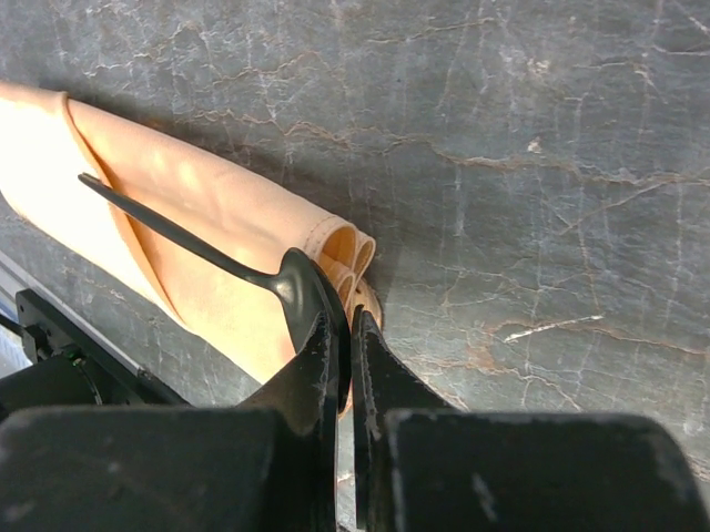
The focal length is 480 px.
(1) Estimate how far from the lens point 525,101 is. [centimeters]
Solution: 14.2
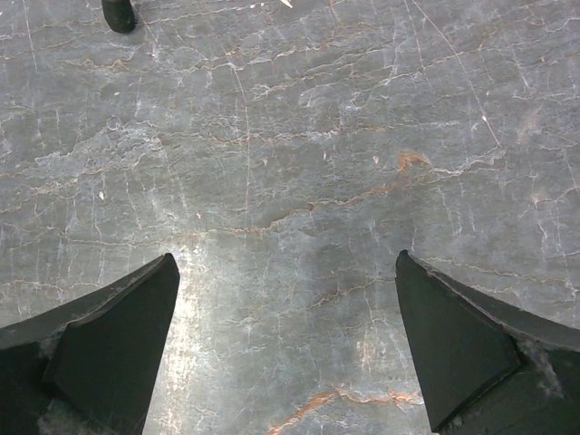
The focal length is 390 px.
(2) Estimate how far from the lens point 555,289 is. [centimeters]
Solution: 23.5
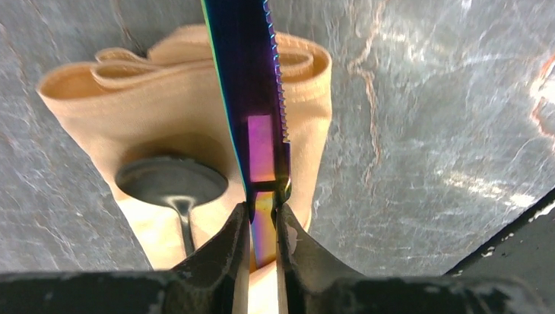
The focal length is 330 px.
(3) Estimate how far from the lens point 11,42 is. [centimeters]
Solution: 13.3
